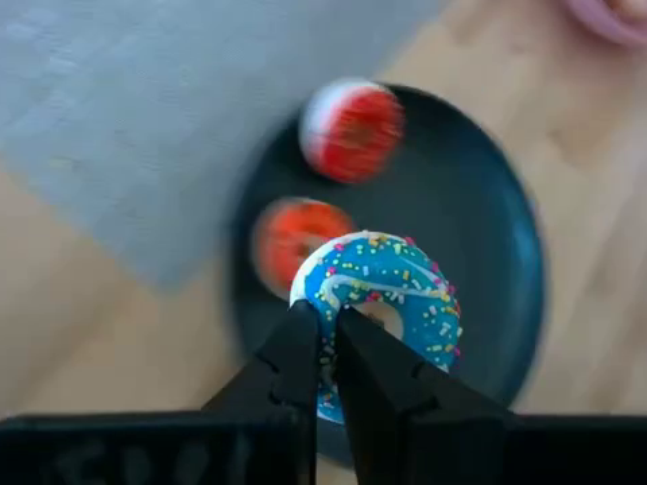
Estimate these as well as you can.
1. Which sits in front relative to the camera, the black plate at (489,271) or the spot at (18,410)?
spot at (18,410)
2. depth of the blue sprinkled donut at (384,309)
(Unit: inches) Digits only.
4.2
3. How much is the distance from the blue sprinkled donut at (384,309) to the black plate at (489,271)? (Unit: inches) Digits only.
8.9
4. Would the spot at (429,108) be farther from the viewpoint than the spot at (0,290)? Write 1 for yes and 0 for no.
1
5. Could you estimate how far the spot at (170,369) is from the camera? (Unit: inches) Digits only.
8.5
